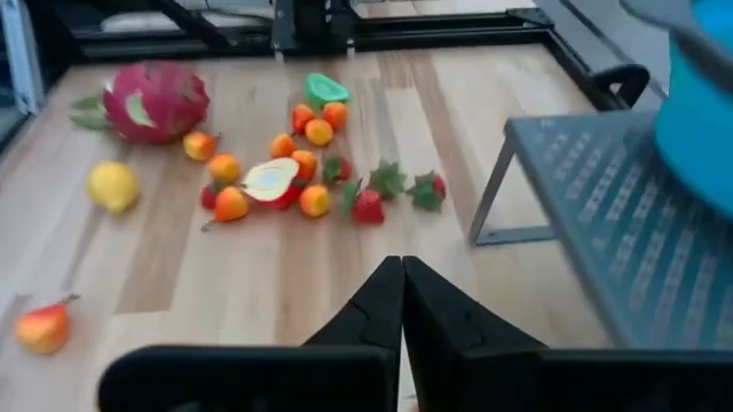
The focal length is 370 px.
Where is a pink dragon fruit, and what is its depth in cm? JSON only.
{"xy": [155, 102], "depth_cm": 37.9}
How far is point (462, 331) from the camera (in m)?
0.062
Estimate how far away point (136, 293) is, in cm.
31.7
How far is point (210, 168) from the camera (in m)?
0.382
